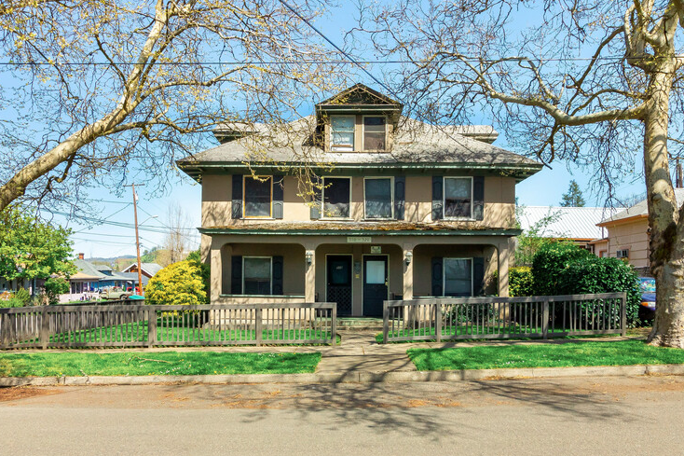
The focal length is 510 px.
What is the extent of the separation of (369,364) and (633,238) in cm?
2097

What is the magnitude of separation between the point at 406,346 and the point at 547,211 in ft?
120

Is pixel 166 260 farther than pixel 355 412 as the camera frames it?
Yes

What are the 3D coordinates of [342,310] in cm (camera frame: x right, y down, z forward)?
(3, 329, 2001)

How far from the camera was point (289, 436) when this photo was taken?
5.75 m

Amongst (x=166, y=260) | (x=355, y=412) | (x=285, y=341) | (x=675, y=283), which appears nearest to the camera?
(x=355, y=412)

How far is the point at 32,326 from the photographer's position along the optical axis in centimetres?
1361

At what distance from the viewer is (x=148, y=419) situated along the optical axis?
269 inches

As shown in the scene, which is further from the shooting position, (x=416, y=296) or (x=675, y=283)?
(x=416, y=296)

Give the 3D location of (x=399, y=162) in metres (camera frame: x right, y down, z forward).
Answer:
(2.11, -2.38, 18.50)

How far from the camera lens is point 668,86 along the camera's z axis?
10887 mm

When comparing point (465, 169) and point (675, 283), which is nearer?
point (675, 283)

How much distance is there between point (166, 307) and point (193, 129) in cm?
475

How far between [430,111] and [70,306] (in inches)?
452

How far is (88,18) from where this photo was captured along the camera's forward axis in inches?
413

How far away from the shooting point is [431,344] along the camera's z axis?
12587 mm

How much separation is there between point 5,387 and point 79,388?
5.03ft

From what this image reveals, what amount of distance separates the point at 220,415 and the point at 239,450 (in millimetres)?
1772

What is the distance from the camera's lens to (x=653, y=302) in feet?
52.0

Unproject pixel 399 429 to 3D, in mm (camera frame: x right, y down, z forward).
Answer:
(685, 2397, 5948)

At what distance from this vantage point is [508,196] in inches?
755

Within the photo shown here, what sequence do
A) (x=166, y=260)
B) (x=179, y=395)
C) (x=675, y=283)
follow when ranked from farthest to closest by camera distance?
1. (x=166, y=260)
2. (x=675, y=283)
3. (x=179, y=395)

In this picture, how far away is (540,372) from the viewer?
30.5ft
